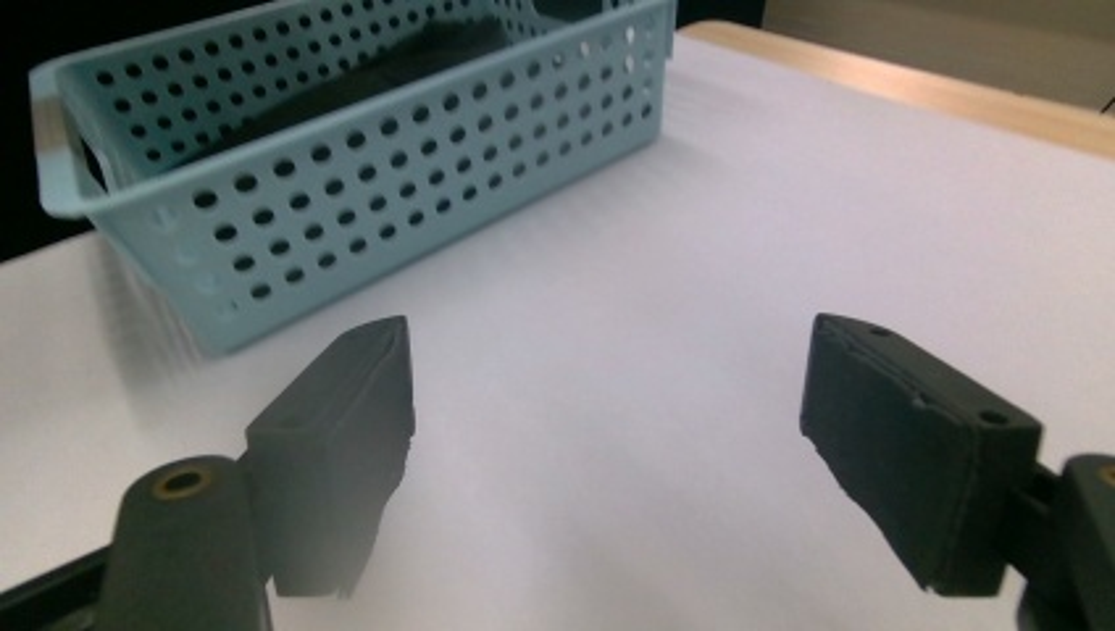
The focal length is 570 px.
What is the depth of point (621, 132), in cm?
32.2
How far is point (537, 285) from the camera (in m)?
0.265
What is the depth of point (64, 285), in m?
0.301
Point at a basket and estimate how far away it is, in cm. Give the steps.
Pixel: (395, 169)
Endpoints: (90, 219), (663, 72)
Apparent size = √((663 − 90)² + (219 − 72)²) = 592 px
Real size ≈ 26.7 cm
Depth = focal length × real size / apparent size = 570 × 26.7 / 592 = 25.7 cm
